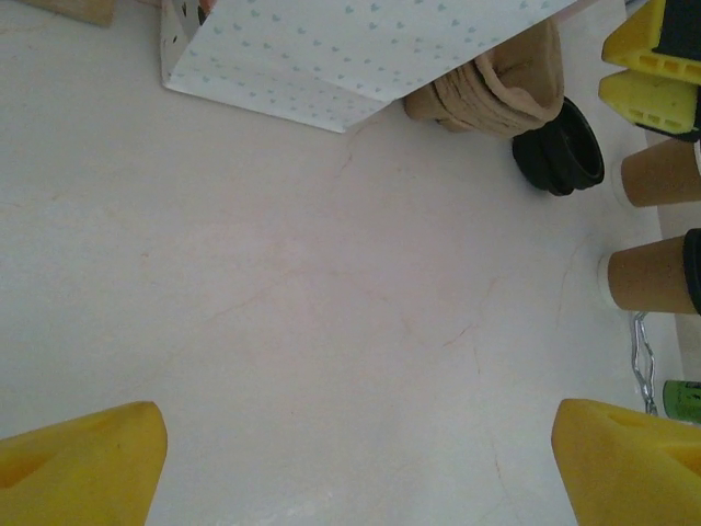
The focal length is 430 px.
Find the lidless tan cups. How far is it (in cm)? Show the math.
Location: (657, 176)
Endpoints: (657, 144), (664, 204)
Size in pixels = √((664 - 657)² + (204 - 144)²) = 60 px
True size ≈ 7.0 cm
Depth = focal length · true size / size in pixels = 430 · 7.0 / 60 = 50.2 cm
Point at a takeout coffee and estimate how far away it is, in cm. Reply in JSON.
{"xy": [646, 274], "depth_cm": 43.2}
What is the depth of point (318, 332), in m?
0.252
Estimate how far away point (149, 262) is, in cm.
20.2
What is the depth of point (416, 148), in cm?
32.4
